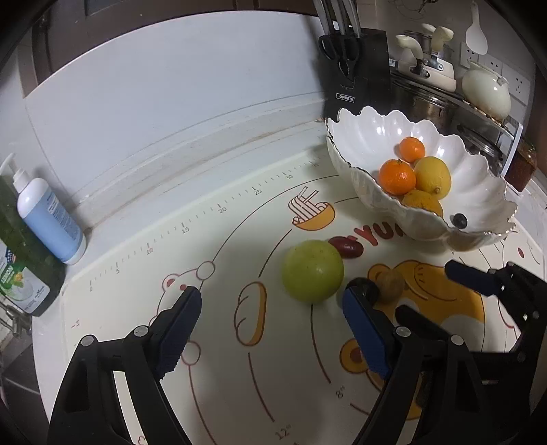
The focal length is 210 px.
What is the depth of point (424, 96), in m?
0.326
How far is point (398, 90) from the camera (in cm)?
38.2
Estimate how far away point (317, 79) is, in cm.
36.0
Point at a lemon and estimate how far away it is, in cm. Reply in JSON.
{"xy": [434, 177], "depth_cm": 18.3}
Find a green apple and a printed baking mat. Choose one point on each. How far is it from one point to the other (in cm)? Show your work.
Green apple: at (312, 271), depth: about 13.8 cm
Printed baking mat: at (218, 246), depth: about 20.7 cm
Difference across the image: about 8.1 cm
Depth difference = 20.7 - 13.8 = 6.9 cm
Straight-line distance = sqrt(difference across the image^2 + depth difference^2) = sqrt(8.1^2 + 6.9^2) = 10.6 cm
